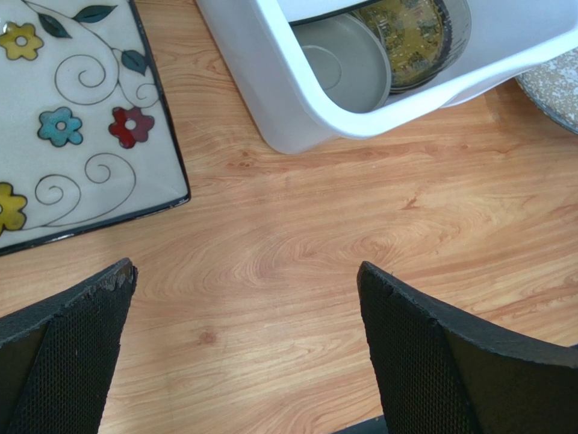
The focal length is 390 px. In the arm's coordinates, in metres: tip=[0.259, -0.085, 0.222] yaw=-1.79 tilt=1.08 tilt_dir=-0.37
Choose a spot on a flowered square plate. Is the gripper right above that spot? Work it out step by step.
Flowered square plate: at (26, 142)
Where the gripper would land: (182, 284)
Gap right in the image ≈ -0.137 m
Gap up in the image ≈ 0.112 m
Image right, in the arm's axes = (cos(yaw), sin(yaw)) = (cos(-1.79), sin(-1.79)) = (-0.217, -0.976)
Image up, in the arm's axes = (-sin(yaw), cos(yaw)) = (0.976, -0.217)
Move = gap right · image right + gap up · image up = -0.137 · (-0.217, -0.976) + 0.112 · (0.976, -0.217) = (0.139, 0.109) m
New position = tip + move = (0.259, -0.085) + (0.139, 0.109) = (0.398, 0.024) m
Distance to move = √(0.139² + 0.109²) = 0.177 m
Lined up (within 0.02 m)? 0.177 ≥ 0.02, so no
